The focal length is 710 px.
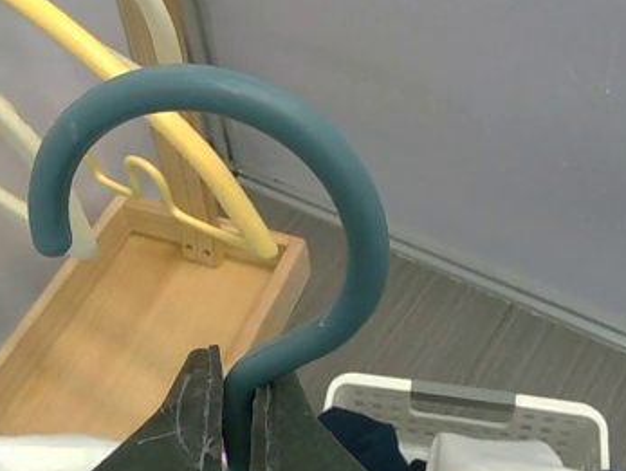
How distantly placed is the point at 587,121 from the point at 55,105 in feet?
1.614

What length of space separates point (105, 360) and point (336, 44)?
0.392 m

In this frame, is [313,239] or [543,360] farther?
[313,239]

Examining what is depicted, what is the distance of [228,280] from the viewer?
75.8 cm

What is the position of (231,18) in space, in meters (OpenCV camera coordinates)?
(-0.089, -0.232, 0.775)

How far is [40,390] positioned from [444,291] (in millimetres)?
422

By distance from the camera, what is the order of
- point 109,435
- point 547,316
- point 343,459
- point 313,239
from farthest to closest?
point 313,239 > point 547,316 > point 109,435 > point 343,459

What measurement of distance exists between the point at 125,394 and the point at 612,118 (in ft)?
1.632

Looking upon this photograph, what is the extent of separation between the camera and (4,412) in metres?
0.663

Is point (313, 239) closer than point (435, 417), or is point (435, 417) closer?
point (435, 417)

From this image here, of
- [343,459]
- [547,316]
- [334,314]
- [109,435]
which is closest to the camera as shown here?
[343,459]

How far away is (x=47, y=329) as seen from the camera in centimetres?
70.8

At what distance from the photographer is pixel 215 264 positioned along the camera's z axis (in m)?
0.769

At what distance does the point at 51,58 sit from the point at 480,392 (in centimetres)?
49.5

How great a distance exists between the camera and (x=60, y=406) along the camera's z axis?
666mm

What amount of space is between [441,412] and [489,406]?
4.1 centimetres

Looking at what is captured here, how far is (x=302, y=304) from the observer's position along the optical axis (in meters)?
0.737

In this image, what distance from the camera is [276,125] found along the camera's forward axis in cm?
9.7

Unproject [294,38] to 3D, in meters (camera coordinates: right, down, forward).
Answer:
(-0.020, -0.201, 0.743)

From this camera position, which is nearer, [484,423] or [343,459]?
[343,459]

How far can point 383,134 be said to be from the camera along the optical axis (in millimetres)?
761

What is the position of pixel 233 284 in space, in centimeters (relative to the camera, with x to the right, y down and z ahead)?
(-8.6, 5.3, 75.3)

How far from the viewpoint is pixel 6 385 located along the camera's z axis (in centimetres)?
66.2
